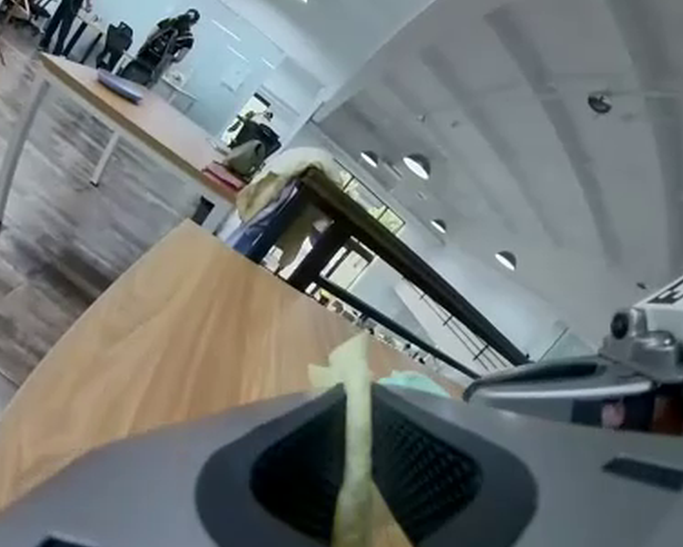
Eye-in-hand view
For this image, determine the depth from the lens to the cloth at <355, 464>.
Maybe 0.098 metres.
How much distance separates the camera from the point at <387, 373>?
Looks like 0.651 metres.
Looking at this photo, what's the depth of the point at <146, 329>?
It's 0.276 metres away.
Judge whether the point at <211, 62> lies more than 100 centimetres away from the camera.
Yes.
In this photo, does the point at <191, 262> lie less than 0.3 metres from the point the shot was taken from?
No.
